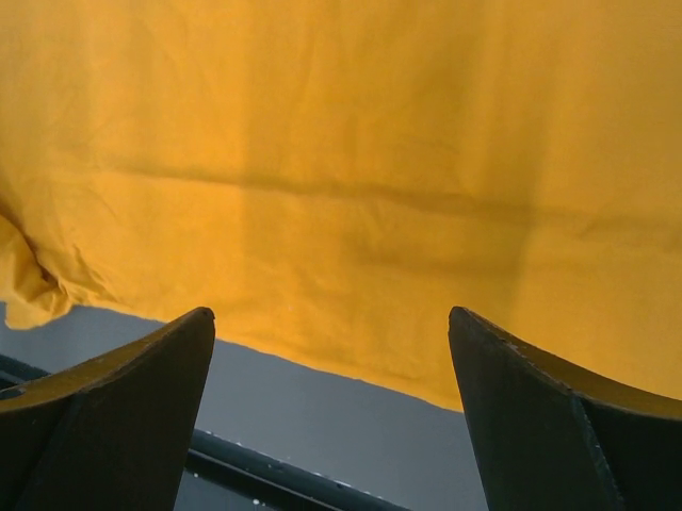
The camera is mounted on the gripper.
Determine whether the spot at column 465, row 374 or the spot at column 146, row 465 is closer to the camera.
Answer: The spot at column 146, row 465.
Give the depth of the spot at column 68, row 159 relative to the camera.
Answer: About 11.3 inches.
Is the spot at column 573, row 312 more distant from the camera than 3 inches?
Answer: Yes.
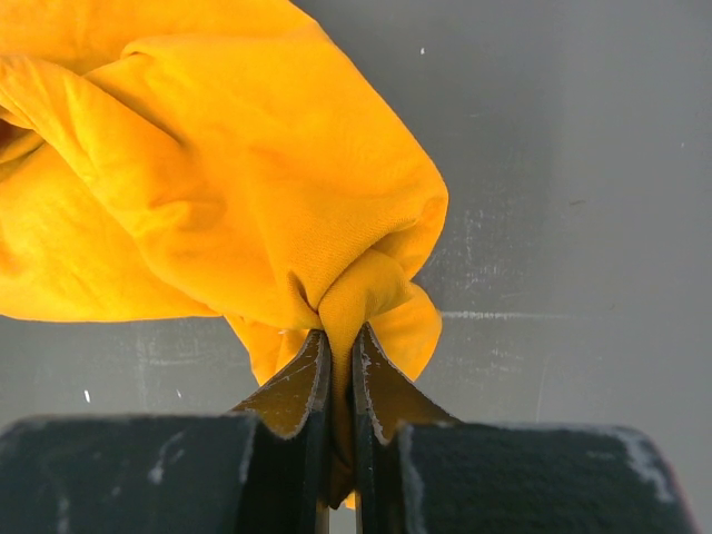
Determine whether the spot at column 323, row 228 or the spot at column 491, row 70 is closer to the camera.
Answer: The spot at column 323, row 228.
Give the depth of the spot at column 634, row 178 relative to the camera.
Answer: About 9.4 inches.
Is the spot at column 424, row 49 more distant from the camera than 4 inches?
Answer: Yes.
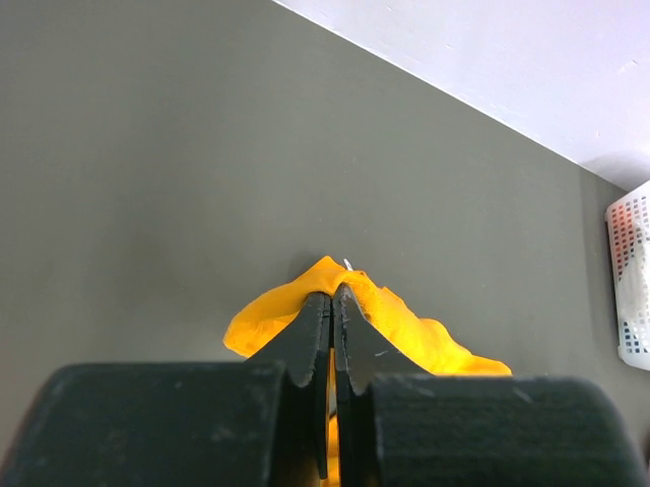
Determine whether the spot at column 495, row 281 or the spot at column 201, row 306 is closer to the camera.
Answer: The spot at column 201, row 306.
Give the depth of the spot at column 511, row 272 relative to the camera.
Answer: About 21.9 inches.
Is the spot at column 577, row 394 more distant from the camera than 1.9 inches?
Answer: No.
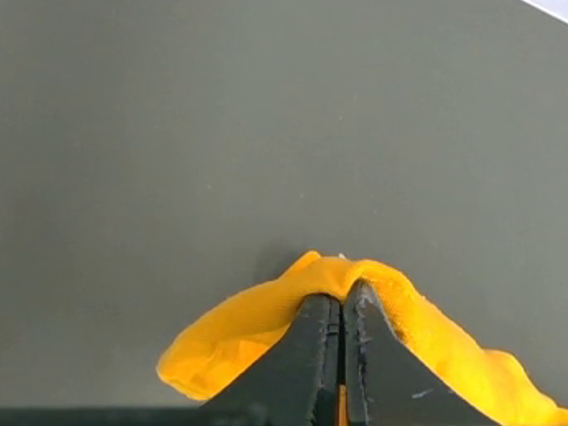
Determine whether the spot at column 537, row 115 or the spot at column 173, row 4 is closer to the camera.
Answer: The spot at column 173, row 4.
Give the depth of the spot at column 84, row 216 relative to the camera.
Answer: About 15.2 inches.
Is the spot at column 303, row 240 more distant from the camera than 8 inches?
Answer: Yes.
